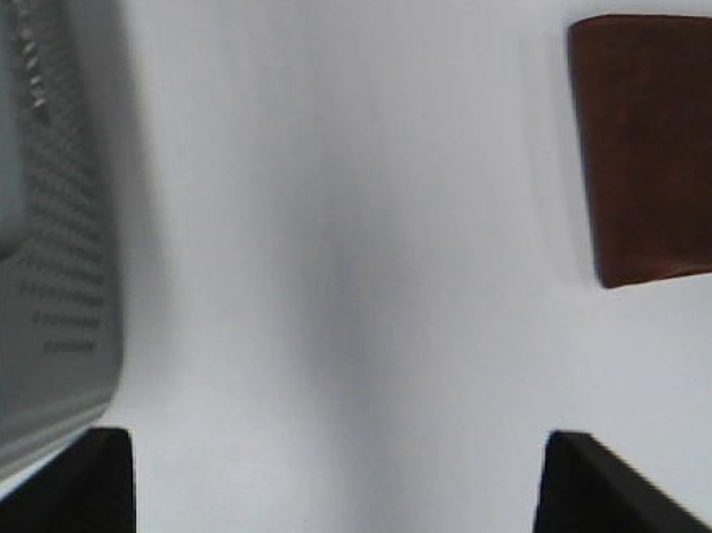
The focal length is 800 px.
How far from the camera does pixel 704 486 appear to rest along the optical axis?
1.359 feet

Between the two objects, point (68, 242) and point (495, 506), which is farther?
point (495, 506)

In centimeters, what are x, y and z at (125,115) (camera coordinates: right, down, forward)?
(-12.0, -7.8, 41.6)

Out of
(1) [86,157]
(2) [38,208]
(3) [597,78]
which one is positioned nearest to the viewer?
(2) [38,208]

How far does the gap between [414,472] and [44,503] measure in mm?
333

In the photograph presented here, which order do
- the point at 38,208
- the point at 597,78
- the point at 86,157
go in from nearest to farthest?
the point at 38,208
the point at 86,157
the point at 597,78

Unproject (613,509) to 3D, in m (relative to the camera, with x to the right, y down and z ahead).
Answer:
(0.030, 0.029, 0.095)

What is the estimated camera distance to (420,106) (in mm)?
425

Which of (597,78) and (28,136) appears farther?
(597,78)

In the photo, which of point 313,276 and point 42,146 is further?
point 313,276

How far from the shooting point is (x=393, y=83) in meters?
0.42

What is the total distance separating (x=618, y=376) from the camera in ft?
1.37

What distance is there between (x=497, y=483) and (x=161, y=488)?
17.0 cm

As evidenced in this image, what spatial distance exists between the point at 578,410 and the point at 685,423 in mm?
55

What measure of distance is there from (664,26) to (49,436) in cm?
36.3

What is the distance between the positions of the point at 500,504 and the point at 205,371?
16.5cm

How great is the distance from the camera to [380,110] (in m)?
0.42

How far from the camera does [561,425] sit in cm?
41.4

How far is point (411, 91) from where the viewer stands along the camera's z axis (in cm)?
42.5

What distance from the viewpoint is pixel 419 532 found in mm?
406

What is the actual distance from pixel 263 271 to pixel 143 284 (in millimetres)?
62

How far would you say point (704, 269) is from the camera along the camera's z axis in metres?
0.42

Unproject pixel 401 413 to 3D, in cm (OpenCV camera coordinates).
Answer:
(2.3, 7.6, 41.1)
